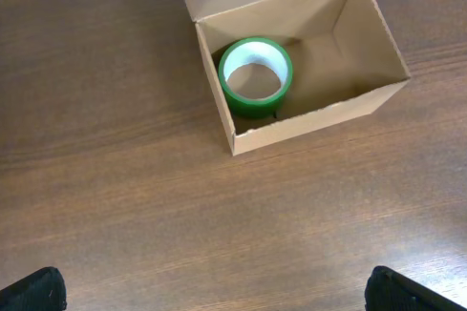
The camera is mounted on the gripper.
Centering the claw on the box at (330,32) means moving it 159 millimetres to the right and 58 millimetres up.
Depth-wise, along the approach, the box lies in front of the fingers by 411 millimetres.
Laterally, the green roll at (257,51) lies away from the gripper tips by 49 millimetres to the right.
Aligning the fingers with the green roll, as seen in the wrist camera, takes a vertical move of 38 millimetres up.
